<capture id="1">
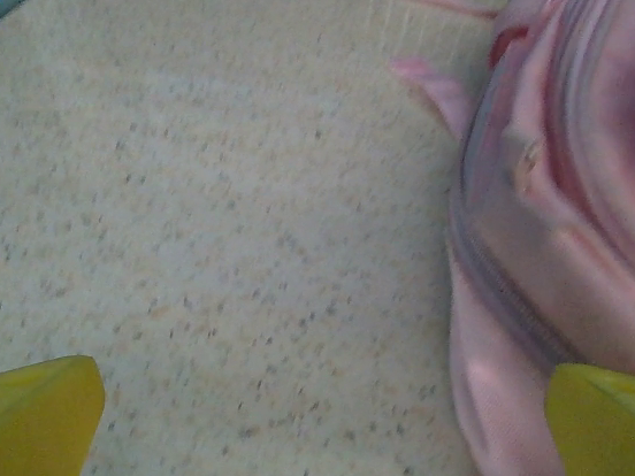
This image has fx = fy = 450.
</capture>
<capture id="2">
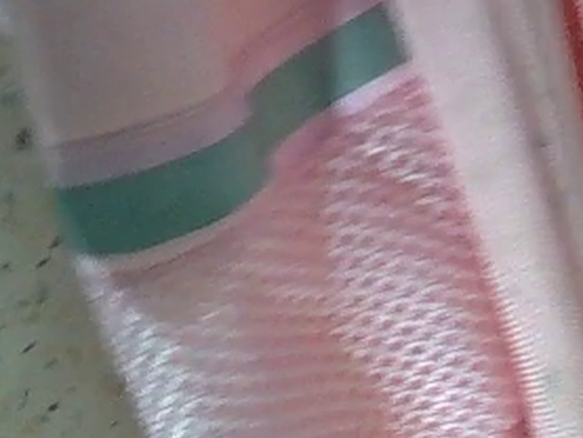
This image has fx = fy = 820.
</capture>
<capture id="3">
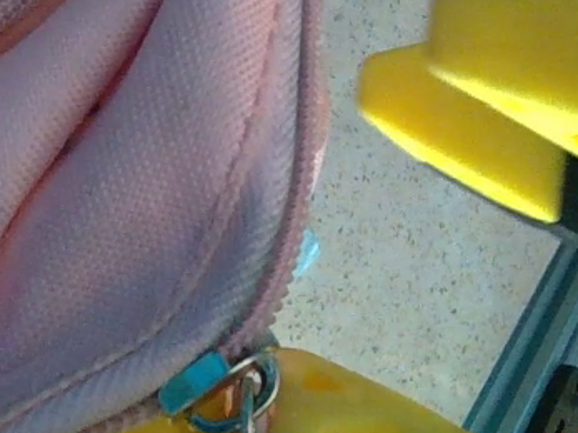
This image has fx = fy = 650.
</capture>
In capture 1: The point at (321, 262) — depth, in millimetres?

192 mm

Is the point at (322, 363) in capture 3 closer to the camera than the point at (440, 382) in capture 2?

yes

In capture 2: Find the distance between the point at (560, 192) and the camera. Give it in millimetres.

113 mm

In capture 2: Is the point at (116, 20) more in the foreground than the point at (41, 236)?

yes

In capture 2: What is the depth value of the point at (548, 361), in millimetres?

119 mm

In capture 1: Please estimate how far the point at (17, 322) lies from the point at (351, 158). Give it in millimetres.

165 mm

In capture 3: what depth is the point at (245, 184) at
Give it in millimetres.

84 mm

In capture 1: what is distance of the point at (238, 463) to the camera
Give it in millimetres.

141 mm

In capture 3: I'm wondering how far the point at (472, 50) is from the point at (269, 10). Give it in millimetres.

29 mm

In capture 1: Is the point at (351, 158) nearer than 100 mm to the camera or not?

no

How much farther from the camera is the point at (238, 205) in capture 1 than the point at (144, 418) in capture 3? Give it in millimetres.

135 mm

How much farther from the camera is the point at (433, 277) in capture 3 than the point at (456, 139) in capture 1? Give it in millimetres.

108 mm

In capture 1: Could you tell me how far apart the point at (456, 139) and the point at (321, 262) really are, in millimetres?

121 mm

